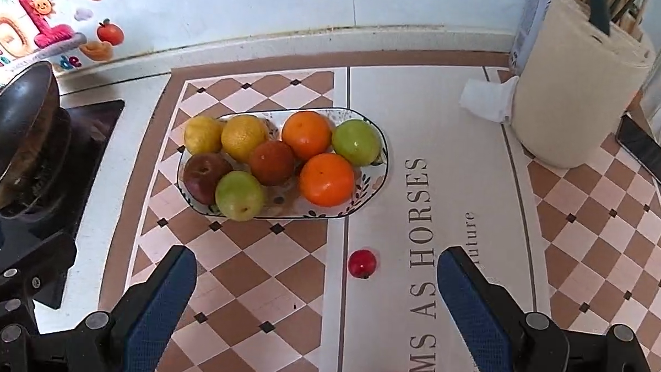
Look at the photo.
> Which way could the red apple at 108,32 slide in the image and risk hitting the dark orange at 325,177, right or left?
right
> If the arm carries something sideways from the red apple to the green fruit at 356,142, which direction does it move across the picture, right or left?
right
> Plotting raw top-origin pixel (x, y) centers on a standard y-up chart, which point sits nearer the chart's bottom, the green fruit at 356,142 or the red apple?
the red apple
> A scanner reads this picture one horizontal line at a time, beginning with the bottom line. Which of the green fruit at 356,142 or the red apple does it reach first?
the green fruit
